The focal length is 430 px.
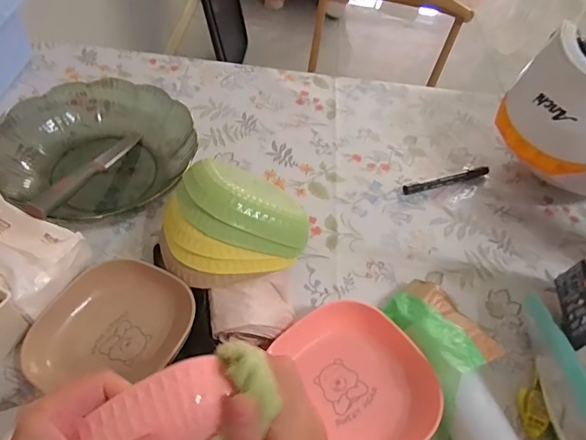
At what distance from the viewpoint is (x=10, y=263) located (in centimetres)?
37.8

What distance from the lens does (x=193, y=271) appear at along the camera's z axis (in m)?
0.411

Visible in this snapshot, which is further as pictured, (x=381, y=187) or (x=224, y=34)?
(x=224, y=34)

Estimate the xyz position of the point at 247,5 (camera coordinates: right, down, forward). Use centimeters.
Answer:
(-25.4, -120.2, 238.2)

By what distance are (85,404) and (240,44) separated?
2032 mm

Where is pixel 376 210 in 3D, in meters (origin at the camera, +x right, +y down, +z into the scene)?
(0.108, -0.012, 0.565)

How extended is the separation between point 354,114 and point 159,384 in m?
0.534

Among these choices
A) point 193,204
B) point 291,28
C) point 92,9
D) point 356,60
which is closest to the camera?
point 193,204

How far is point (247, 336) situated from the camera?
16.07 inches

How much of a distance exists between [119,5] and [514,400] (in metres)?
1.539

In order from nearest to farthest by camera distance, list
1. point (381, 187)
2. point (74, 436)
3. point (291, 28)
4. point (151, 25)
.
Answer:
point (74, 436) < point (381, 187) < point (151, 25) < point (291, 28)

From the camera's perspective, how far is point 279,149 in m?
0.614

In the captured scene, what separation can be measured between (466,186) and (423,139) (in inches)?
4.15

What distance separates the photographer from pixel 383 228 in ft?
1.791

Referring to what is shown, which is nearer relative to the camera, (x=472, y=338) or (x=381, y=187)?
(x=472, y=338)

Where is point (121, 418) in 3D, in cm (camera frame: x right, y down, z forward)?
(-10.3, 11.8, 24.9)

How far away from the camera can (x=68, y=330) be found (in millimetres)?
401

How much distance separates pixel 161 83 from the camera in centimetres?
67.4

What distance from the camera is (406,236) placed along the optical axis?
0.545 meters

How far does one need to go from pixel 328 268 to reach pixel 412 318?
0.113m

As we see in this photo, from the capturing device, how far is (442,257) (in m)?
0.530

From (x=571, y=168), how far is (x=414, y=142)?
0.208 metres

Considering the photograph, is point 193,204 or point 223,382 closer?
point 223,382
